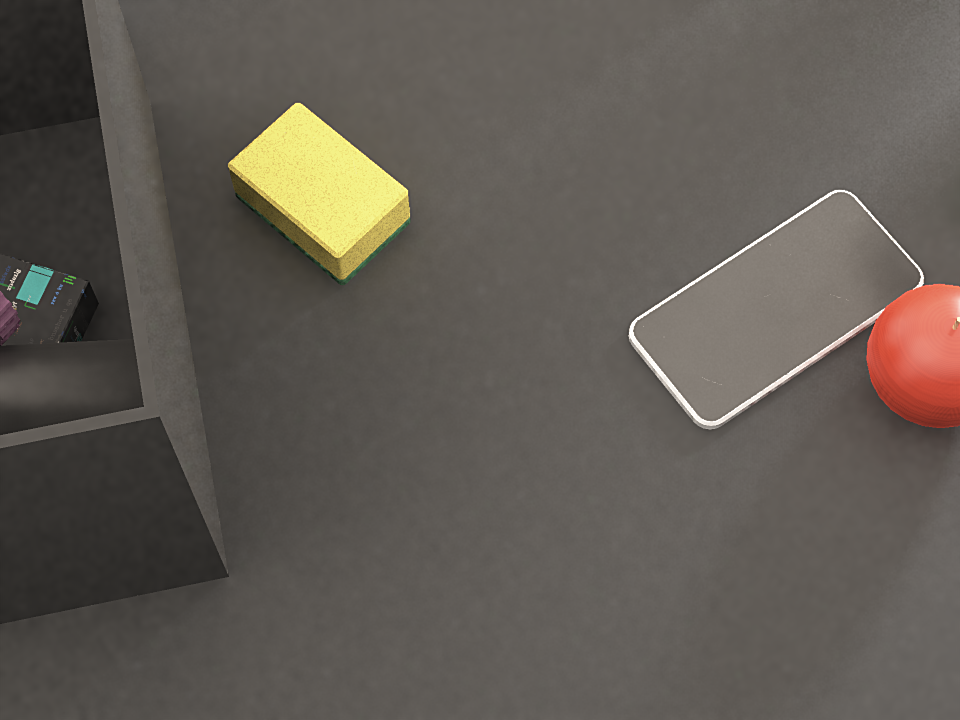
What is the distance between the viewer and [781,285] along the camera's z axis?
1.040 meters

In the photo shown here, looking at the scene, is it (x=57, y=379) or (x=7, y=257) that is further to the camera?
(x=7, y=257)

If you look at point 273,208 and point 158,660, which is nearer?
point 158,660

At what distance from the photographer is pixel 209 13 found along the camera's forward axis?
1129mm

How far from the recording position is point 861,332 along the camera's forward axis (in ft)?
3.402

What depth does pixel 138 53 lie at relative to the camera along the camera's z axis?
1.117 metres

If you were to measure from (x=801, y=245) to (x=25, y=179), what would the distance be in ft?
1.466

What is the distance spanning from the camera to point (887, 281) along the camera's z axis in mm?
1041

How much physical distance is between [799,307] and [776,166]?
95mm

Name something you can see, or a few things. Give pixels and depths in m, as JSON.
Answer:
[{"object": "phone", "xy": [773, 308], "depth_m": 1.034}]

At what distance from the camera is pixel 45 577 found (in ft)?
3.034

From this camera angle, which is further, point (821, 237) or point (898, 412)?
point (821, 237)

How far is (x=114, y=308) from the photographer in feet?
3.425

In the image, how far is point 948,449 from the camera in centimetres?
100.8

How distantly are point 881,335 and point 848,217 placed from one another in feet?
0.341

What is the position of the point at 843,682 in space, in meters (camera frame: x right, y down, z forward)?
(0.186, 0.165, 0.956)

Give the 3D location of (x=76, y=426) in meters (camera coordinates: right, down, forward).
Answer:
(-0.169, 0.028, 0.780)

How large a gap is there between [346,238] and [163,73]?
0.179 metres
